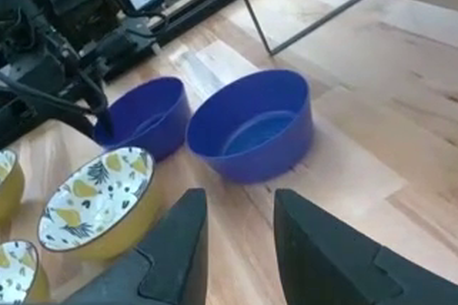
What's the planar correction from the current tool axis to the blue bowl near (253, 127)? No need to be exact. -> Right: 2 in, down: 4 in
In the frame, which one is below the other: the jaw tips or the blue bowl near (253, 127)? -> The jaw tips
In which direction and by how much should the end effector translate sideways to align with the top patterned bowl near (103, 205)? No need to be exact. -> Left: 4 in
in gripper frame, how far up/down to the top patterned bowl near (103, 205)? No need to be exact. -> Down: 7 in
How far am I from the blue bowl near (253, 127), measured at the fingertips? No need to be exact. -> 14 in
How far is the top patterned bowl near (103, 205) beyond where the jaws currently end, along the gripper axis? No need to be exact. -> 12 in
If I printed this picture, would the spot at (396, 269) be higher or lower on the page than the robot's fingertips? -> Lower
